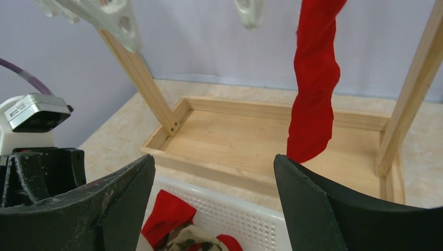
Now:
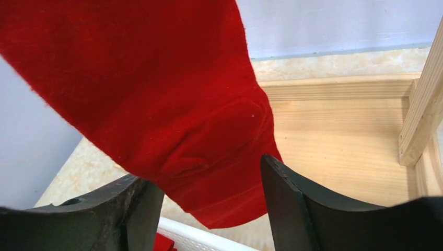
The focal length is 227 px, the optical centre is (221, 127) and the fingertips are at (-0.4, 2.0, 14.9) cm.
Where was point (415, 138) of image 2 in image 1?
[387, 154]
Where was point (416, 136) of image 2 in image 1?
[387, 153]
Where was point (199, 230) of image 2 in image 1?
[228, 196]
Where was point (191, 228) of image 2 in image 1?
[221, 194]
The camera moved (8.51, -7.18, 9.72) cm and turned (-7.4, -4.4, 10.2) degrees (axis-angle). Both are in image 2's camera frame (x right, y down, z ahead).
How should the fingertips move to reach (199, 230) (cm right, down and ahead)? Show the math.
Match in image 1: (228, 196)
Lens distortion: small
Without the rotation = (228, 196) rotated by (7.4, 4.4, -10.2) degrees = (254, 162)
Disparity in y = 162 - 230 = -68 px
Pixels from centre = 162 - 127 = 35 px
Depth = (focal length * move down - pixels from centre * move ahead) / disparity = (227 * (-7.18) - 35 * 9.72) / (-68) = (-1629.86 - 340.2) / (-68) = -1970.06 / (-68) = 29.0 cm
Right of the camera ≈ -2.9 cm
Down from the camera ≈ 13.3 cm
From the fingertips = (right, down, depth) - fingertips = (-2.9, 13.3, 29.0) - (-0.4, 2.0, 14.9) = (-2.5, 11.3, 14.1) cm
Would the fingertips close on that exact spot? no
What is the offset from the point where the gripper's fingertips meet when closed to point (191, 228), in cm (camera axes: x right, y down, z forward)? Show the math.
Match in image 1: (221, 194)
Lens distortion: small
Without the rotation = (221, 194) rotated by (7.4, 4.4, -10.2) degrees = (247, 161)
Disparity in y = 161 - 228 = -67 px
Pixels from centre = 161 - 127 = 34 px
Depth = (focal length * move down - pixels from centre * move ahead) / disparity = (227 * (-7.18) - 34 * 9.72) / (-67) = (-1629.86 - 330.48) / (-67) = -1960.34 / (-67) = 29.3 cm
Right of the camera ≈ -3.9 cm
Down from the camera ≈ 13.2 cm
From the fingertips = (right, down, depth) - fingertips = (-3.9, 13.2, 29.3) - (-0.4, 2.0, 14.9) = (-3.5, 11.2, 14.4) cm
Would the fingertips close on that exact spot? no
